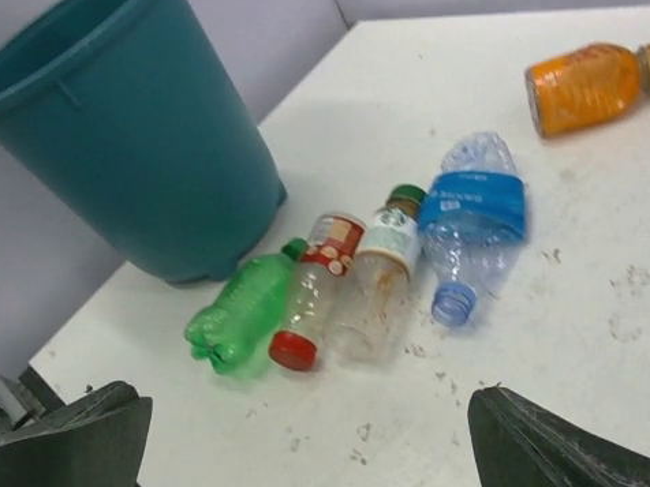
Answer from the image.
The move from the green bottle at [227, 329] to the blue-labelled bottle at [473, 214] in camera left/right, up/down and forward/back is 8.1 inches right, 3.7 inches up and 1.1 inches back.
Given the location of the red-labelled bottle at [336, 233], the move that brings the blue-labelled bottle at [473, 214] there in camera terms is 4.4 inches left, 0.3 inches down and 1.9 inches forward.
